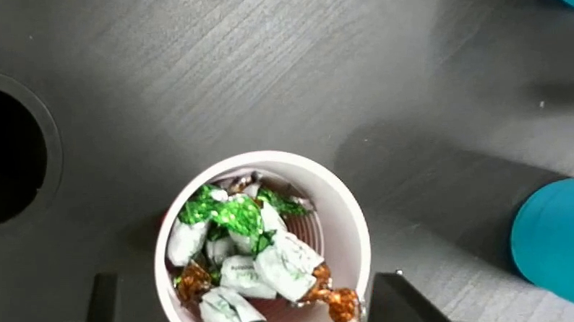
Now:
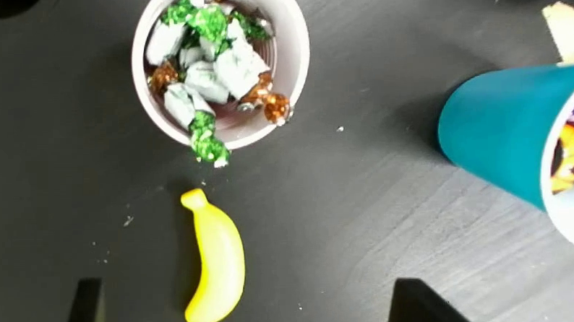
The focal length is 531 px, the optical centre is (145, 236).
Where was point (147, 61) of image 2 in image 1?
[169, 262]
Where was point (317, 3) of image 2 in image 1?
[345, 148]
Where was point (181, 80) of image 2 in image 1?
[216, 282]
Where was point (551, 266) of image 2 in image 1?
out of view
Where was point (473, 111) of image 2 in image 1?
[558, 237]
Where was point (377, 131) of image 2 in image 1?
[440, 265]
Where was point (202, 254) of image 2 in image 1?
out of view
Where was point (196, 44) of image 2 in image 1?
[224, 235]
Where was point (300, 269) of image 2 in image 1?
out of view
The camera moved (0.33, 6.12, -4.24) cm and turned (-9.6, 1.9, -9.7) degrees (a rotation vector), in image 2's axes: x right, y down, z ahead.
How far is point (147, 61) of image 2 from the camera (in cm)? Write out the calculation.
Same point in image 1: (169, 262)
Lens distortion: small
With the camera's turn undone = (169, 262) rotated by (9.6, -1.9, 9.7) degrees = (154, 175)
Parallax in y = 175 - 61 = 114 px
Pixels from centre = 175 - 236 = -61 px
Depth = (focal length * move down - pixels from centre * move ahead) / parallax = (531 * 6.12 - (-61) * (-4.24)) / 114 = (3249.72 - 258.64) / 114 = 2991.08 / 114 = 26.2 cm
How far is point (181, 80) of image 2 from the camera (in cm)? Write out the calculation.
Same point in image 1: (216, 282)
Lens distortion: small
With the camera's turn undone = (216, 282) rotated by (9.6, -1.9, 9.7) degrees = (197, 203)
Parallax in y = 203 - 80 = 123 px
Pixels from centre = 203 - 236 = -33 px
Depth = (focal length * move down - pixels from centre * move ahead) / parallax = (531 * 6.12 - (-33) * (-4.24)) / 123 = (3249.72 - 139.92) / 123 = 3109.8 / 123 = 25.3 cm
